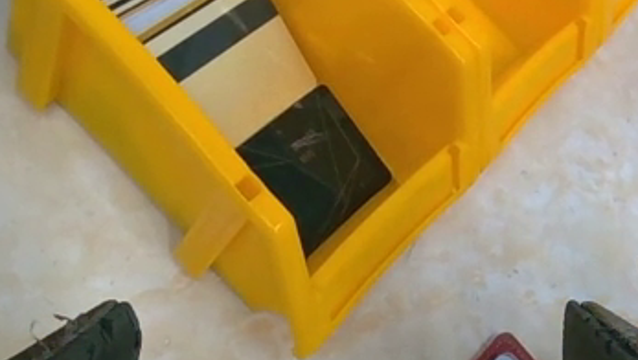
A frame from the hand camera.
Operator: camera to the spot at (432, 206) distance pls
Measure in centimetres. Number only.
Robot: 32.8
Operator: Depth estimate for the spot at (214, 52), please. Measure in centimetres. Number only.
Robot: 32.5
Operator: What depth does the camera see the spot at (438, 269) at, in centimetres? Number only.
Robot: 35.8
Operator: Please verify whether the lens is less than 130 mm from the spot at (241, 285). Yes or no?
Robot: no
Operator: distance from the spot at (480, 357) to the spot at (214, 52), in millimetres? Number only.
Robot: 173
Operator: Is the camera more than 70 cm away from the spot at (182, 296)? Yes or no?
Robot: no
